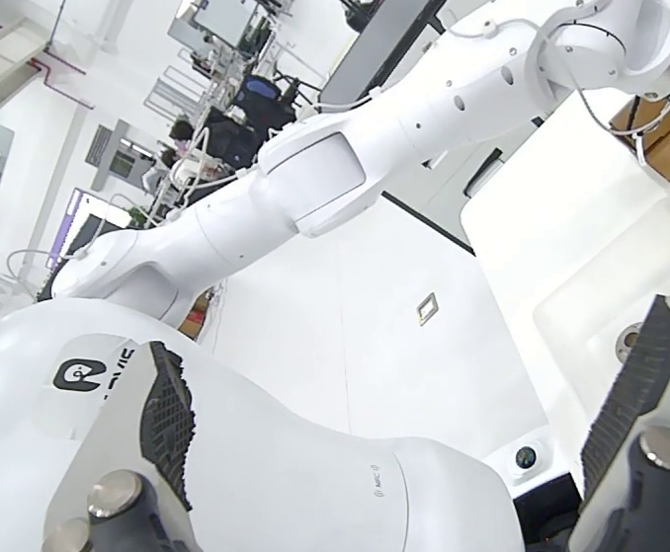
The surface at x=358, y=302 — depth? (in centimeters) Reply in plain English.
Answer:
The depth is 291 cm.
Looking at this photo, what's the depth of the surface at x=126, y=114? (in centimeters) Reply in plain English.
Answer:
About 566 cm.
Estimate how far from the lens the surface at x=63, y=334 is. (in centimeters) Reply in plain English.
Answer:
The surface at x=63, y=334 sits about 42 cm away.
In this picture, how far from the camera is the surface at x=61, y=196? (in centimeters) Reply in plain English.
Answer:
That's 591 cm.
Estimate how far from the lens the surface at x=133, y=128 is. (in centimeters) Reply in plain English.
Answer:
571 cm from the camera.
